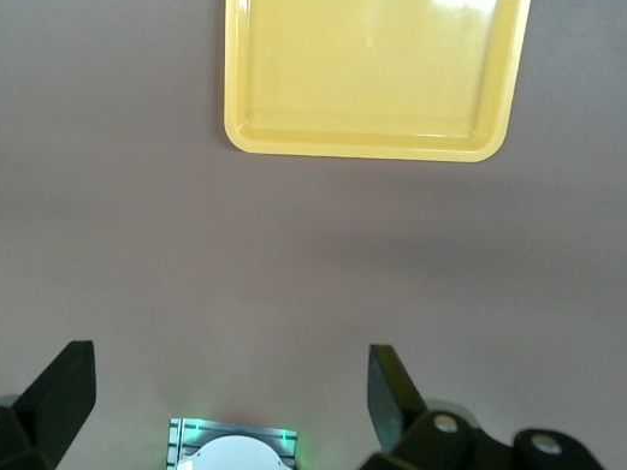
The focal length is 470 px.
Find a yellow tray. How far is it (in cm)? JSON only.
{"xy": [378, 37], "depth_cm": 54.4}
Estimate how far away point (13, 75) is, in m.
0.563
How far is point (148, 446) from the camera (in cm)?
72.1
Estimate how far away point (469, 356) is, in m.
0.662
